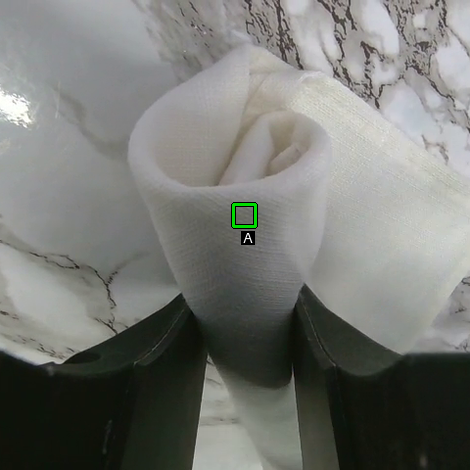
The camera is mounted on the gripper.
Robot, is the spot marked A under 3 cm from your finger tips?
no
